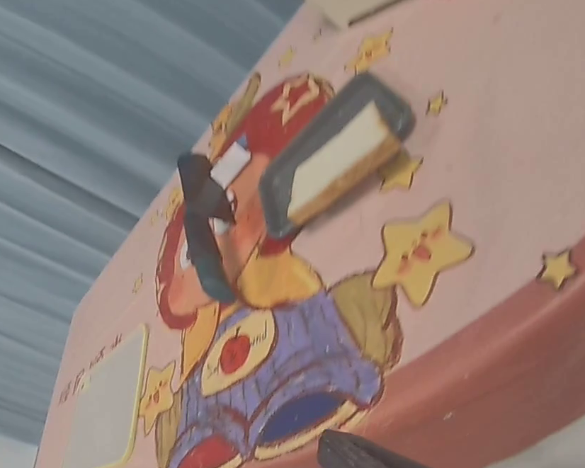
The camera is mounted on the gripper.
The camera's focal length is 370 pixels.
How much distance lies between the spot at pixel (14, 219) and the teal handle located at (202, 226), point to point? Approximately 126.4 centimeters.
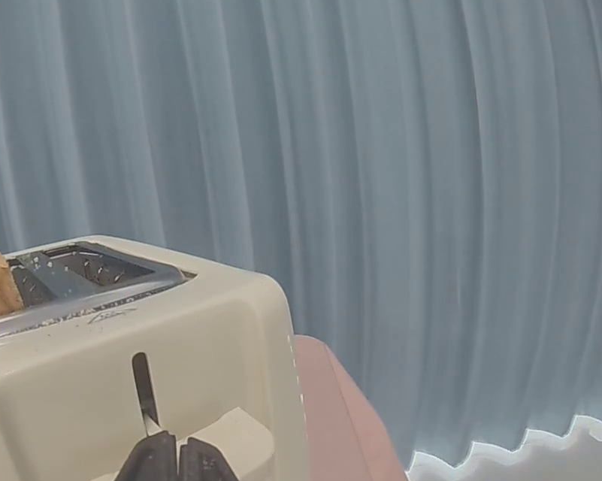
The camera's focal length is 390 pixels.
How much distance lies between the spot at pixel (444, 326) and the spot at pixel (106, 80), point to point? Approximately 106.0 centimeters.
